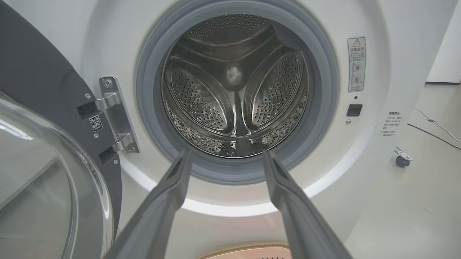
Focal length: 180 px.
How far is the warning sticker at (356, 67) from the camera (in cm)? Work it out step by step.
True size ≈ 6.8 cm
Endpoints: (356, 38), (357, 91)
Apparent size = √((357 - 356)² + (91 - 38)²) = 53 px
Depth = focal length · true size / apparent size = 180 · 6.8 / 53 = 23.1 cm
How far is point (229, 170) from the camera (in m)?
0.338
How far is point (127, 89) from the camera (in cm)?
26.9
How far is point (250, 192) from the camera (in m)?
0.335
